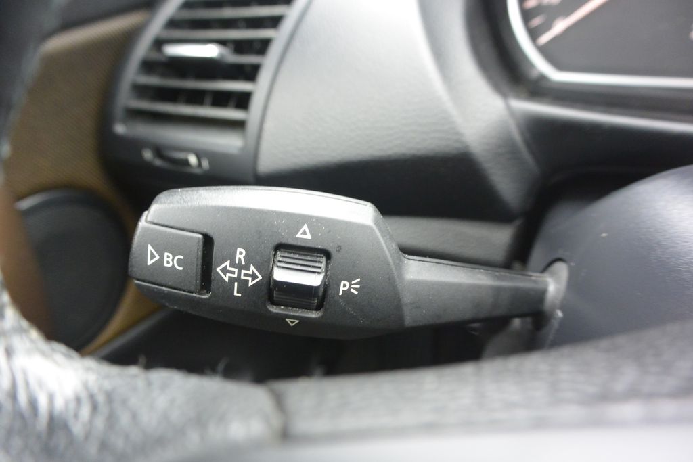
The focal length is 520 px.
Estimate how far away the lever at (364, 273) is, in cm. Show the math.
Edges: (132, 241), (548, 294)
Physical size ≈ 11.9 cm
Size in the image = √((548 − 132)² + (294 − 241)²) = 419 px
Distance from the camera = focal length × physical size / size in the image = 520 × 11.9 / 419 = 14.8 cm
